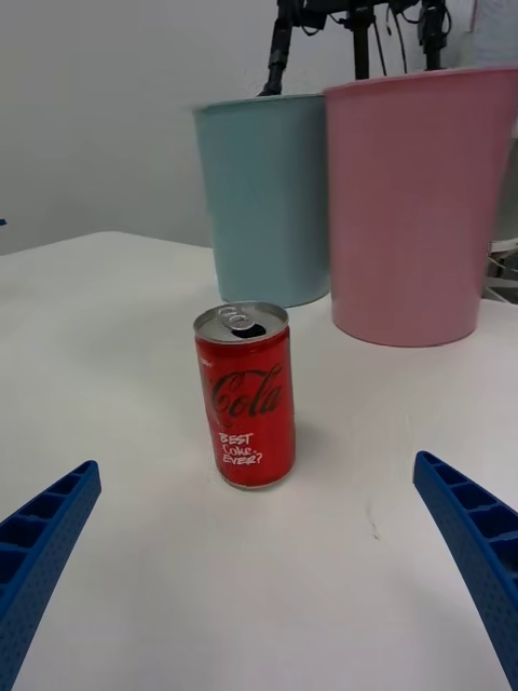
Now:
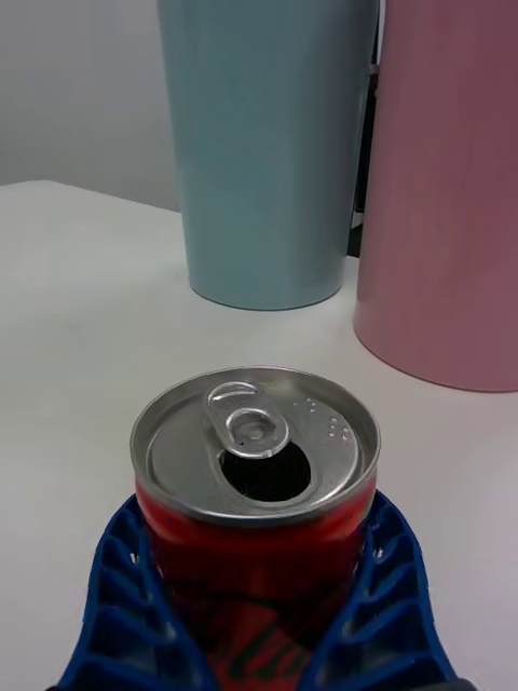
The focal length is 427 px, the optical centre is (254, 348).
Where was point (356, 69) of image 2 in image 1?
[320, 149]
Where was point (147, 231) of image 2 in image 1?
[188, 263]
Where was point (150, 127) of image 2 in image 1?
[189, 181]
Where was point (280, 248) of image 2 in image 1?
[278, 265]
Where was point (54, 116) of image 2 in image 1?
[110, 177]
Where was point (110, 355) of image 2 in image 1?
[167, 337]
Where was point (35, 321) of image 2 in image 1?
[115, 321]
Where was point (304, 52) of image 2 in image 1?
[284, 143]
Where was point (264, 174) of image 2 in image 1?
[265, 216]
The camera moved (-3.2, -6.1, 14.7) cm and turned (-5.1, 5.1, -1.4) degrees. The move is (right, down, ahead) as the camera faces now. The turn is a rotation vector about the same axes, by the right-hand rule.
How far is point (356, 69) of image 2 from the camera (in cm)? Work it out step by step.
Same point in image 1: (320, 149)
Lens distortion: too large to triangulate
Depth: about 27.9 cm
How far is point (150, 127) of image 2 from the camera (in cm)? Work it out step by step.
Same point in image 1: (189, 181)
Lens distortion: small
Without the rotation = (189, 181) rotated by (5.1, -5.1, 1.4) degrees = (151, 130)
Disparity in y = 130 - 127 = 3 px, too small to triangulate
Depth: about 152.9 cm
